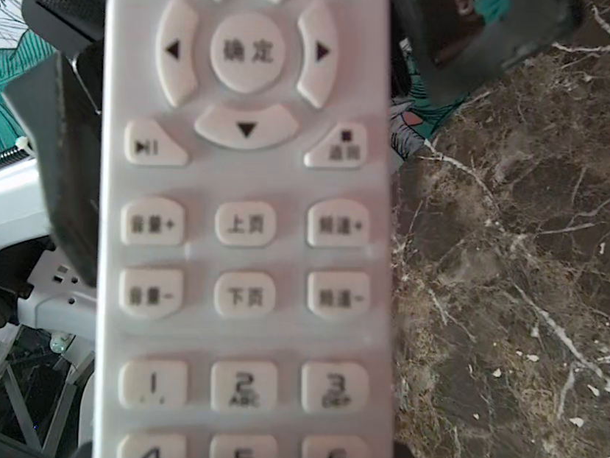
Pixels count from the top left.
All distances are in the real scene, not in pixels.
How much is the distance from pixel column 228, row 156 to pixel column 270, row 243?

~1.4 centimeters.

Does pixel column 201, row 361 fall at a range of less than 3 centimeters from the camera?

No.

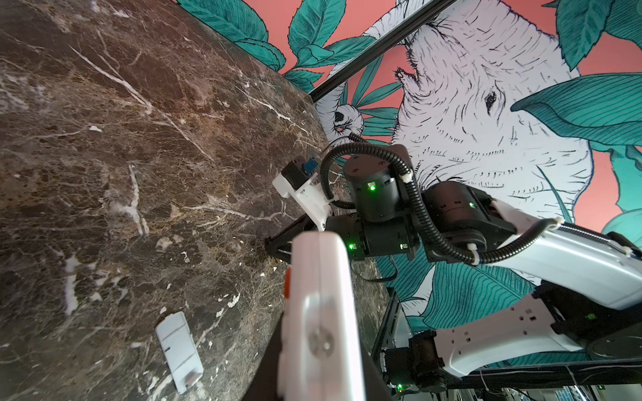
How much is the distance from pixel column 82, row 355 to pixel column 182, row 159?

~19.4 centimeters.

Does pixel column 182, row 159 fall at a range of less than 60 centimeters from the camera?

Yes.

